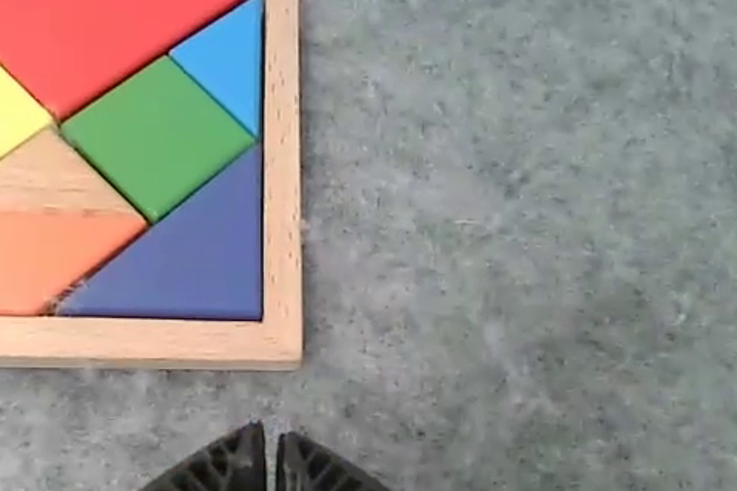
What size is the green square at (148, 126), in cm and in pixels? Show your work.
Real size ≈ 3.6 cm
Edge pixels: (111, 90), (203, 181)
Size in the image = √((203 − 111)² + (181 − 90)²) = 129 px
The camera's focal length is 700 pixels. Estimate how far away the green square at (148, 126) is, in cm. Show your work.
Distance from the camera = focal length × real size ÷ size in the image = 700 × 3.6 ÷ 129 = 19.5 cm
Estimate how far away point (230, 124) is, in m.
0.186
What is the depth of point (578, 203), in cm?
18.7
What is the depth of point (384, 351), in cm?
16.9
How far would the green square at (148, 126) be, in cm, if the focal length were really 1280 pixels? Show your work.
Distance from the camera = focal length × real size ÷ size in the image = 1280 × 3.6 ÷ 129 = 35.7 cm
